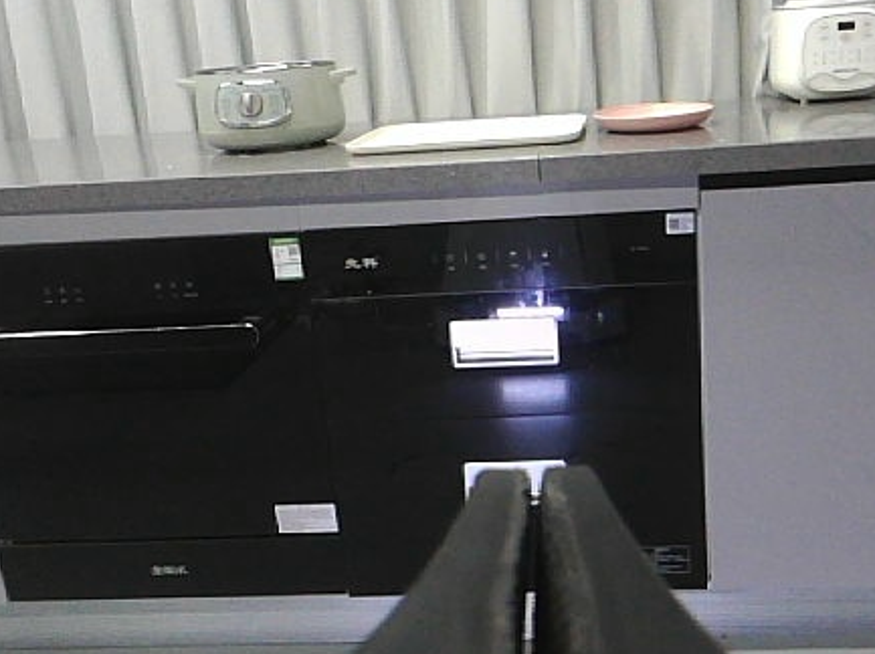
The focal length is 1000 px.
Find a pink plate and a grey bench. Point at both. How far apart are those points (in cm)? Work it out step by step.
Pink plate: at (651, 116), depth ≈ 168.2 cm
Grey bench: at (863, 134), depth ≈ 141.1 cm
Difference across the image ≈ 27.6 cm
Depth difference = 168.2 − 141.1 = 27.1 cm
Straight-line distance = √(difference across the image² + depth difference²) = √(27.6² + 27.1²) = 38.7 cm
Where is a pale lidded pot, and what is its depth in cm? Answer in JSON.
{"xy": [263, 103], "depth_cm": 163.1}
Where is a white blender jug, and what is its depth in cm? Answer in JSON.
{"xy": [833, 1], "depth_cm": 177.0}
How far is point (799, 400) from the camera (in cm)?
151.4
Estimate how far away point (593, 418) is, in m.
1.55
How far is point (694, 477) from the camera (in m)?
1.57
